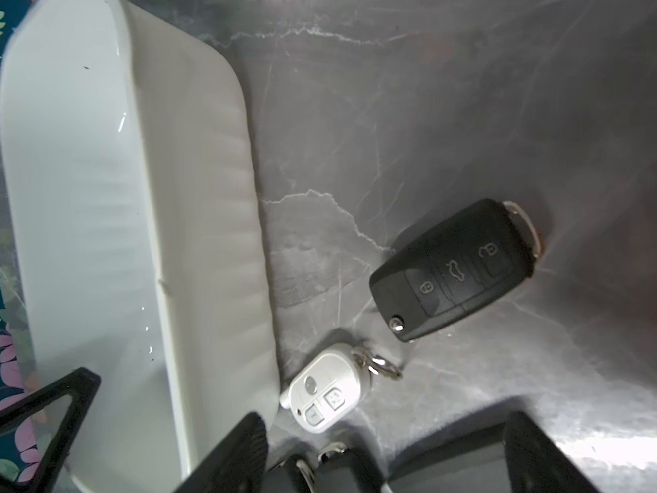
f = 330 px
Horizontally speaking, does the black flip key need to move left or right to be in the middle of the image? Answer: left
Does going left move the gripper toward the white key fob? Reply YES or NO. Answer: YES
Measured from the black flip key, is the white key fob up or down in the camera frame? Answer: down
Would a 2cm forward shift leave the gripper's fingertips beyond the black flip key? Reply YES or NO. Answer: NO
